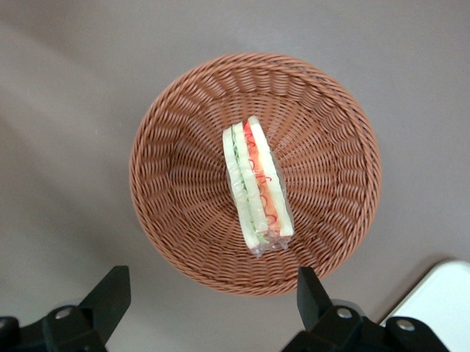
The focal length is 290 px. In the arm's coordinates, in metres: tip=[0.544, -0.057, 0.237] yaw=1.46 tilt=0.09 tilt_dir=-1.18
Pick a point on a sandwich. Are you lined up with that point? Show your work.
Sandwich: pixel (256, 184)
Where the gripper would land: (233, 206)
Gap right in the image: about 0.022 m
Gap up in the image: about 0.021 m
Image right, in the arm's axes = (cos(yaw), sin(yaw)) = (cos(1.46), sin(1.46)) = (0.111, 0.994)
Image up, in the arm's axes = (-sin(yaw), cos(yaw)) = (-0.994, 0.111)
Move = gap right * image right + gap up * image up = 0.022 * (0.111, 0.994) + 0.021 * (-0.994, 0.111) = (-0.018, 0.024) m
Goal = tip + move = (0.544, -0.057) + (-0.018, 0.024) = (0.526, -0.033) m
Length of the move = sqrt((-0.018)^2 + 0.024^2) = 0.030 m
Lined up (within 0.02 m)? 0.030 >= 0.02, so no
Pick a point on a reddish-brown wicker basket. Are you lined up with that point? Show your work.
Reddish-brown wicker basket: pixel (162, 220)
Where the gripper would land: (233, 206)
Gap right in the image: about -0.099 m
Gap up in the image: about -0.043 m
Image right, in the arm's axes = (cos(yaw), sin(yaw)) = (cos(1.46), sin(1.46)) = (0.111, 0.994)
Image up, in the arm's axes = (-sin(yaw), cos(yaw)) = (-0.994, 0.111)
Move = gap right * image right + gap up * image up = -0.099 * (0.111, 0.994) + (-0.043) * (-0.994, 0.111) = (0.032, -0.103) m
Goal = tip + move = (0.544, -0.057) + (0.032, -0.103) = (0.576, -0.160) m
Length of the move = sqrt(0.032^2 + (-0.103)^2) = 0.108 m
Lined up (within 0.02 m)? 0.108 >= 0.02, so no
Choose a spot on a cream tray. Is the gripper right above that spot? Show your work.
Cream tray: pixel (440, 301)
Where the gripper would land: (233, 206)
Gap right in the image: about 0.286 m
Gap up in the image: about -0.170 m
Image right, in the arm's axes = (cos(yaw), sin(yaw)) = (cos(1.46), sin(1.46)) = (0.111, 0.994)
Image up, in the arm's axes = (-sin(yaw), cos(yaw)) = (-0.994, 0.111)
Move = gap right * image right + gap up * image up = 0.286 * (0.111, 0.994) + (-0.170) * (-0.994, 0.111) = (0.201, 0.265) m
Goal = tip + move = (0.544, -0.057) + (0.201, 0.265) = (0.745, 0.208) m
Length of the move = sqrt(0.201^2 + 0.265^2) = 0.333 m
Lined up (within 0.02 m)? 0.333 >= 0.02, so no
